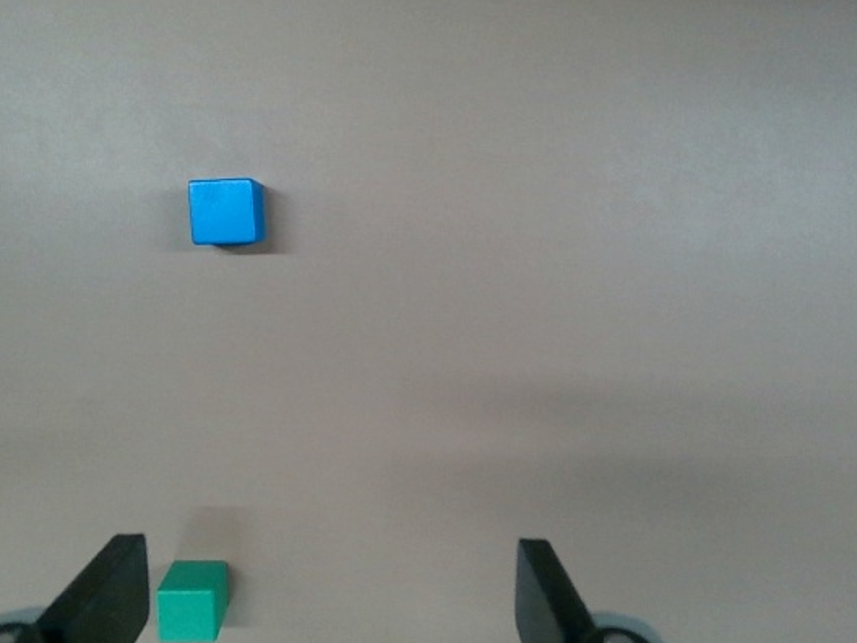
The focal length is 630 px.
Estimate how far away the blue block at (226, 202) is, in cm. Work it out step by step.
Actual size ≈ 5.0 cm
Endpoints: (226, 179), (228, 246)
Size in pixels = √((228 − 226)² + (246 − 179)²) = 67 px
Depth = focal length × actual size / size in pixels = 630 × 5.0 / 67 = 47.0 cm
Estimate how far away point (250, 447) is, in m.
0.561
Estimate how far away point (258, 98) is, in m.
0.520
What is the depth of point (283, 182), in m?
0.530
